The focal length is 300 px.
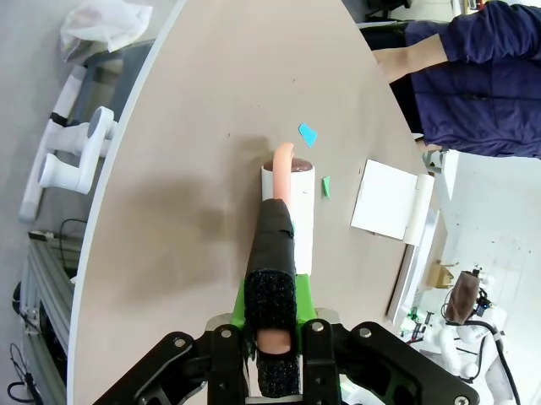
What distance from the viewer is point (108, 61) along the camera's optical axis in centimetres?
75.7

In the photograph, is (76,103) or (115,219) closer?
(115,219)

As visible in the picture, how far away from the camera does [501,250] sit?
3.150 m

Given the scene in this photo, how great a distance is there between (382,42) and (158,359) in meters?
0.817

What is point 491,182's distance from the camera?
133.16 inches

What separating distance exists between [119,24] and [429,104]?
84.1 centimetres

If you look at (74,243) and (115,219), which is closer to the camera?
(115,219)

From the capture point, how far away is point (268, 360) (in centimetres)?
11.0

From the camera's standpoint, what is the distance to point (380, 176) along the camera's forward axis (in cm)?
43.6

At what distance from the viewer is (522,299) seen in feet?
9.248

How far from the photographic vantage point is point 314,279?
38.7 cm

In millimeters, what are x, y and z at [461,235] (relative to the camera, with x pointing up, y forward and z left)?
(-232, 3541, -2444)

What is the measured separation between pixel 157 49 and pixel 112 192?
0.093 m

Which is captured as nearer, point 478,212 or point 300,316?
point 300,316

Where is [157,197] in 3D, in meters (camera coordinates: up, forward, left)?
(0.014, 0.186, 0.077)

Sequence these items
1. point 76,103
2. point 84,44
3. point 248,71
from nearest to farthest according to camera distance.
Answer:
point 248,71, point 84,44, point 76,103

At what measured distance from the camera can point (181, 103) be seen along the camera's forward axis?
18.3 cm

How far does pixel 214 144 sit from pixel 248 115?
4.1 centimetres

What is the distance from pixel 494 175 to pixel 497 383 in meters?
3.525

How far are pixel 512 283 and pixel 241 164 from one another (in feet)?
13.560

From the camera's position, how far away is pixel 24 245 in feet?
2.287

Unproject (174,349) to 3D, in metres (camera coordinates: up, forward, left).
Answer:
(-0.045, 0.093, 0.035)

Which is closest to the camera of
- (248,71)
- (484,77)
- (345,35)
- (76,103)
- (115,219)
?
(115,219)
